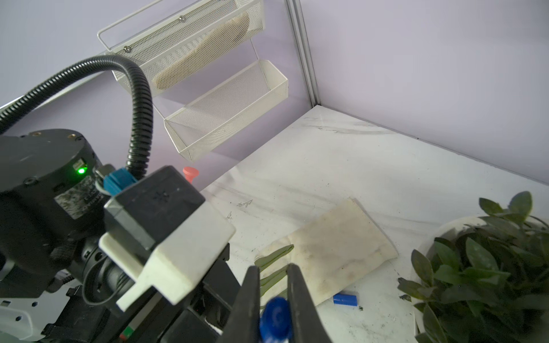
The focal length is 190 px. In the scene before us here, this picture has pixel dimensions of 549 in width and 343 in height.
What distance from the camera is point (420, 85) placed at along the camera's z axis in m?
0.400

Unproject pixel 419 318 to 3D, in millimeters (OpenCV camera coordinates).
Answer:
(122, 117, 158)

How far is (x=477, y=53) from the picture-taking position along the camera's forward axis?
303 mm

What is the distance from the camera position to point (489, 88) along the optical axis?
31.1 centimetres

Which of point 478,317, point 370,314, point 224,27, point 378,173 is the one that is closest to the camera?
point 478,317

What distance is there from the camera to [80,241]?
13.8 cm

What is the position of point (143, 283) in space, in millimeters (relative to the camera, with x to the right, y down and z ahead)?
(-57, 49, 86)

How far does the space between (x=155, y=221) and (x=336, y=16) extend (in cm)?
59.2

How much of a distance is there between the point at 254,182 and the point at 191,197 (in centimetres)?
47.9

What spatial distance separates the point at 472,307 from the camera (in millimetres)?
129

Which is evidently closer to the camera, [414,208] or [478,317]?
[478,317]

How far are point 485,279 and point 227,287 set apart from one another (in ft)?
0.562

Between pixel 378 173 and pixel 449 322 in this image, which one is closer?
pixel 449 322

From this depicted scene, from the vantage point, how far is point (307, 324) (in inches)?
2.16

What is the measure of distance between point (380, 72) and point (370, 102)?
0.087 metres

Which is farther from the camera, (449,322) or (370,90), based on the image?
(370,90)

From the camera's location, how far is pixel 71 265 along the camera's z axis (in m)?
0.144

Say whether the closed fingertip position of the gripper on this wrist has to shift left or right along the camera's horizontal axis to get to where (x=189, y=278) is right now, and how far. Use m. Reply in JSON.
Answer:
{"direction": "left", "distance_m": 0.029}

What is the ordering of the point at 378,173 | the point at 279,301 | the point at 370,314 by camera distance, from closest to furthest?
the point at 279,301, the point at 370,314, the point at 378,173

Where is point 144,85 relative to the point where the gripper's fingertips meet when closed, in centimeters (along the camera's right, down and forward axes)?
(-6.9, -9.2, 1.2)

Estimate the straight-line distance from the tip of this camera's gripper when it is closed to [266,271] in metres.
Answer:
0.301

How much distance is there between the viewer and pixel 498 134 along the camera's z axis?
0.332m

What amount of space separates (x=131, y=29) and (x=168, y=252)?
542 mm

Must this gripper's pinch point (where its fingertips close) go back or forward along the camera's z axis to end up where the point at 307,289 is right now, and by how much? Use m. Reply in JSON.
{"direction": "back", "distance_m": 0.023}

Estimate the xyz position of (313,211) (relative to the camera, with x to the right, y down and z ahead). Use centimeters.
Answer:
(9.5, 9.4, 42.7)

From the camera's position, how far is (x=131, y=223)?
0.071 metres

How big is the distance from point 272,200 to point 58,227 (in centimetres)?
40.0
